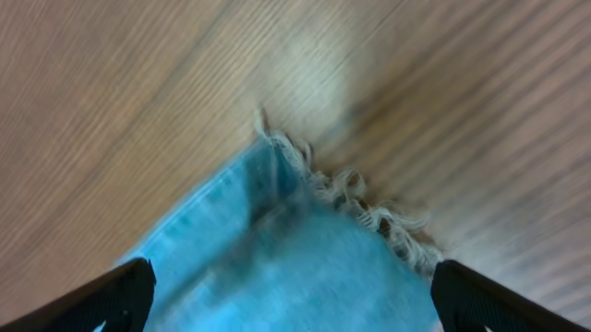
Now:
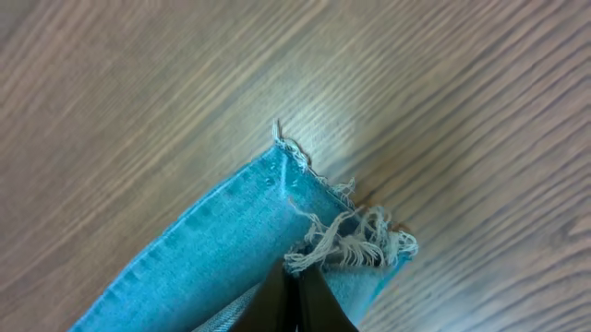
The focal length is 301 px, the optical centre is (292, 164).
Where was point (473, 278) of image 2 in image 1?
[529, 248]
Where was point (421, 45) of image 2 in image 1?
out of view
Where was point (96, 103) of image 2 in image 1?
[36, 52]
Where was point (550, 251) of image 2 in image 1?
out of view
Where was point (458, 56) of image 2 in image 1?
out of view
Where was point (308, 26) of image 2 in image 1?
out of view
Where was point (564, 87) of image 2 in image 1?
out of view
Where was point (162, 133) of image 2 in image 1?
[123, 85]
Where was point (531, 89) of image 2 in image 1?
out of view
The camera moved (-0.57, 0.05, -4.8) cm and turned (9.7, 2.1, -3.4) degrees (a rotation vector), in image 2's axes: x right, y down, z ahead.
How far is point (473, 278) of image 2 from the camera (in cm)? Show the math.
In image 1: (529, 248)
Lens distortion: small
Without the rotation = (529, 248) rotated by (-9.7, -2.1, 3.4) degrees = (520, 317)
Shift in x = 520 - 473 = 47 px
Pixels from centre = 520 - 292 = 228 px
Depth = (focal length * move right - pixels from centre * move ahead) / shift = (301 * (-0.57) - 228 * (-4.8)) / 47 = (-171.57 - (-1094.4)) / 47 = 922.83 / 47 = 19.6 cm
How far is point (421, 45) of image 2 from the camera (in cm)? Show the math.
In image 1: out of view, so can't triangulate
Depth ≈ 19.0 cm
